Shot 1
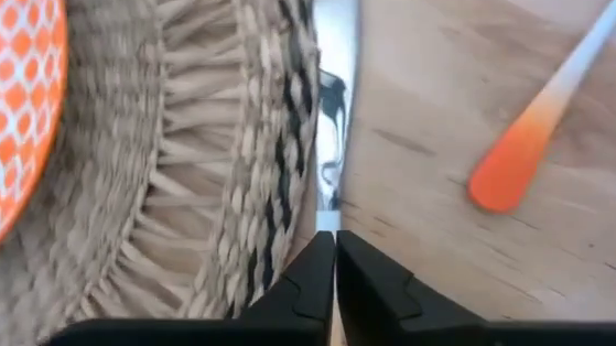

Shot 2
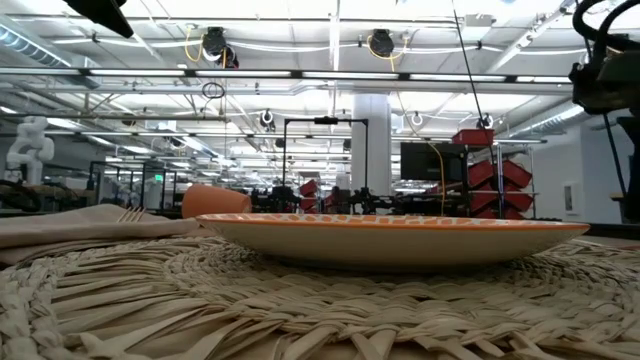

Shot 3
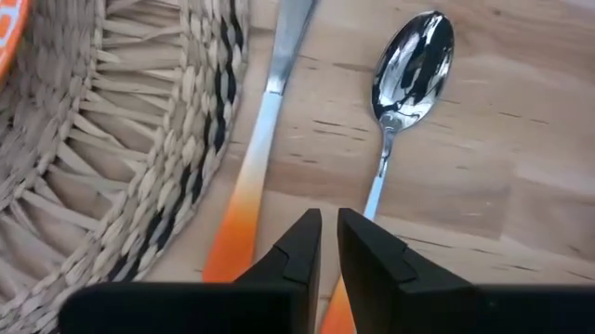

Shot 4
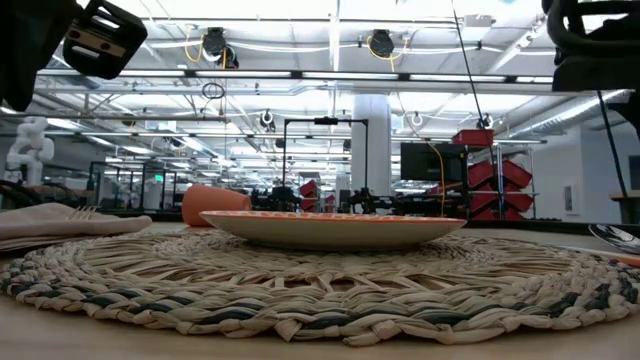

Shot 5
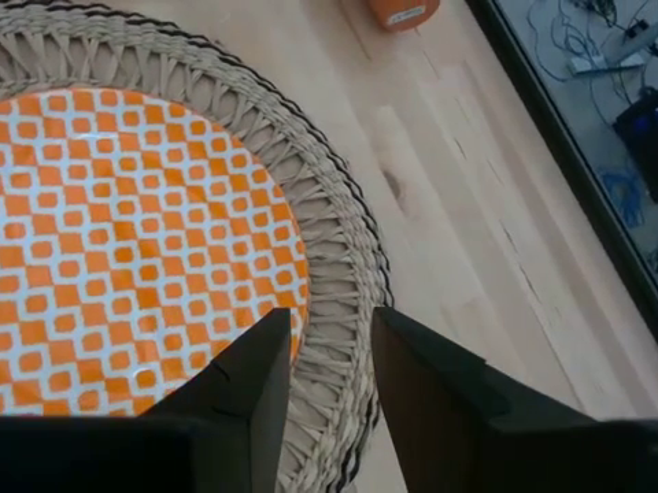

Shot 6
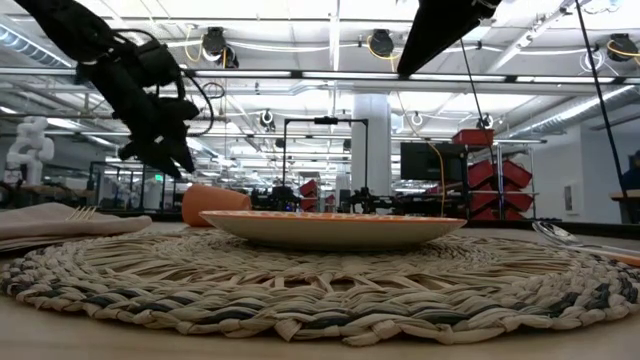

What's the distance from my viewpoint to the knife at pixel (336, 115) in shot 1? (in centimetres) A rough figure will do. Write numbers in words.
fourteen centimetres
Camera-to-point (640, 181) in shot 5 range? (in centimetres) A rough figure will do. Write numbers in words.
two hundred twenty-eight centimetres
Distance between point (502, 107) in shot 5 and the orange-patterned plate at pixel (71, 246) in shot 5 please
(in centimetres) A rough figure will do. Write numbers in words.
forty-three centimetres
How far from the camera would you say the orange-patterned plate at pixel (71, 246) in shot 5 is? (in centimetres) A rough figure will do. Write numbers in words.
twenty-two centimetres
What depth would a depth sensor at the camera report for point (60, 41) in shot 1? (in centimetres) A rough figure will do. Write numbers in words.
fourteen centimetres
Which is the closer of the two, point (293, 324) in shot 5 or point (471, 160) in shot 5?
point (293, 324) in shot 5
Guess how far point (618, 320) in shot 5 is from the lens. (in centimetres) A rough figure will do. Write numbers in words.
forty-five centimetres
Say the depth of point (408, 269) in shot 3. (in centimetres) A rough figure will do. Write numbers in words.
six centimetres
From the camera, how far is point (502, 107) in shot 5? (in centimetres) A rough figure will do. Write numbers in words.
forty-eight centimetres
